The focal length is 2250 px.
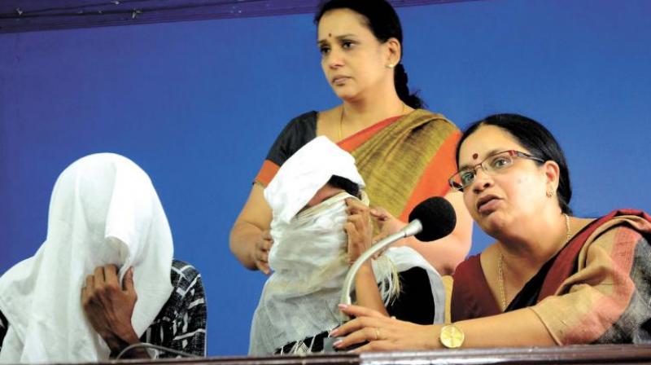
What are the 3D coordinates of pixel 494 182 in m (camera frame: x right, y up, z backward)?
(0.39, 0.00, -5.14)

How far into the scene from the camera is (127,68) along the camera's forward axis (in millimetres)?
6582

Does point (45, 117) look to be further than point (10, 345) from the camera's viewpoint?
Yes

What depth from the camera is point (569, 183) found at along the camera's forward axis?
17.6 ft

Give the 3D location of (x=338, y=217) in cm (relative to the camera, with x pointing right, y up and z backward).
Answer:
(3, -8, -506)

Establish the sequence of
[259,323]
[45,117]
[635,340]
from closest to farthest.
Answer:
[635,340] < [259,323] < [45,117]

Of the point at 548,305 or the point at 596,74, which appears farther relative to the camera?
the point at 596,74

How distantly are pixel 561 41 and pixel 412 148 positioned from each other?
545 millimetres

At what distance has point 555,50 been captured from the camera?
245 inches

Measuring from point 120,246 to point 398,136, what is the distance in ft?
4.19

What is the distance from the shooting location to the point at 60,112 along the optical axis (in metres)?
6.55

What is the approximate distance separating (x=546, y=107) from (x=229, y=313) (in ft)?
3.38

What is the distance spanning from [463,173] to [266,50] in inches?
53.0

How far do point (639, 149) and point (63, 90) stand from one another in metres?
1.70

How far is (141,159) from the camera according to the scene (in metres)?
6.37

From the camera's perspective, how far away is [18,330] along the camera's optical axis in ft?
16.5

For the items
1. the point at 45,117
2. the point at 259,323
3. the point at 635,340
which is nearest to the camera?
the point at 635,340

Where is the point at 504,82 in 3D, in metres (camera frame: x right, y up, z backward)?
(0.49, 0.28, -6.22)

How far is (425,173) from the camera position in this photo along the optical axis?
19.5 feet

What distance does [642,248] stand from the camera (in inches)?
182

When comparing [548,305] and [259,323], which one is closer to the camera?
[548,305]

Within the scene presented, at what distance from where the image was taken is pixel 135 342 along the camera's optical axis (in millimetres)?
4898

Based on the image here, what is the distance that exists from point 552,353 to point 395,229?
2198 mm
